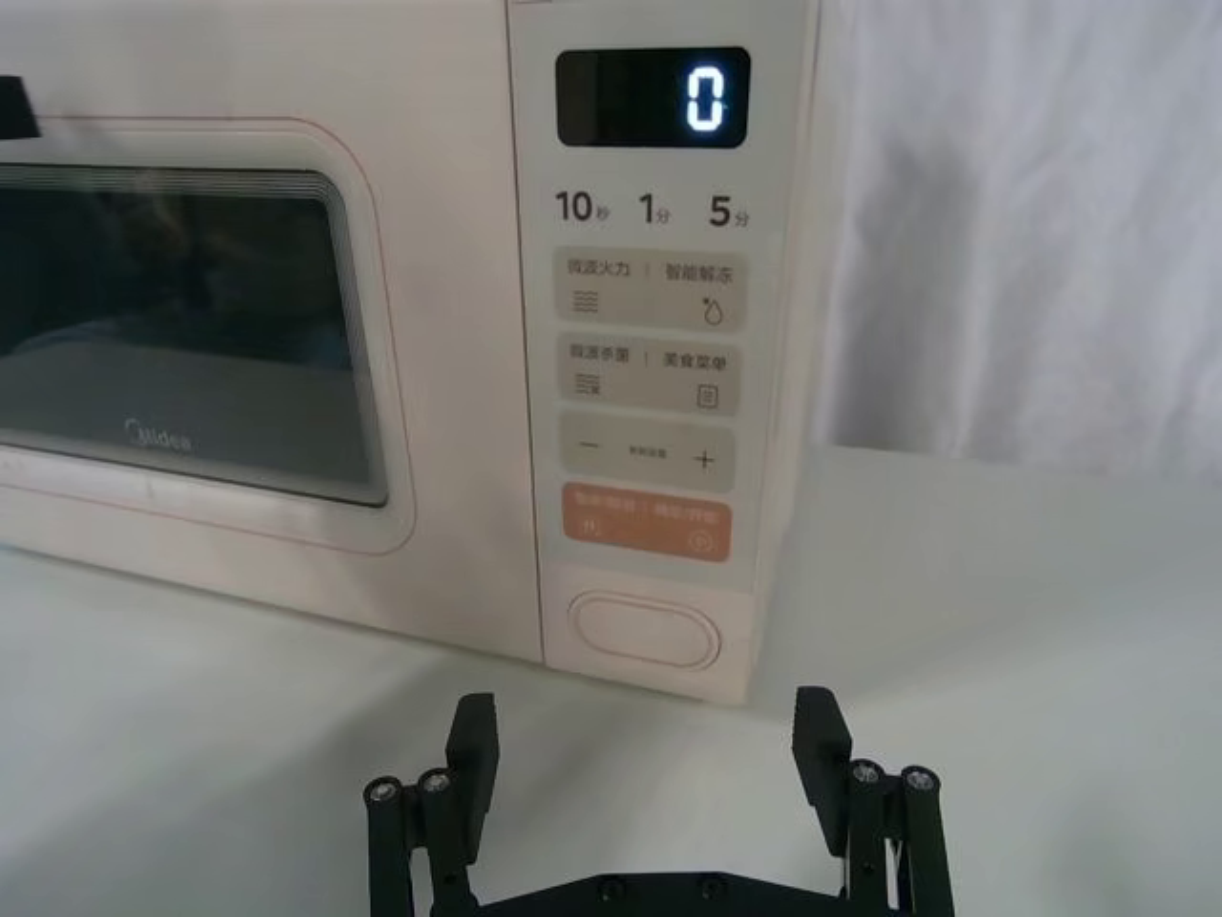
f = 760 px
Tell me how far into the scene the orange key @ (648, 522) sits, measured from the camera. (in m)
0.253 m
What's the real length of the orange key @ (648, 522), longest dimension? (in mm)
57 mm
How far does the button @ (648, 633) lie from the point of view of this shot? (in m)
0.275 m
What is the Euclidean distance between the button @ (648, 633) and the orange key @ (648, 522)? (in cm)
4.7 cm
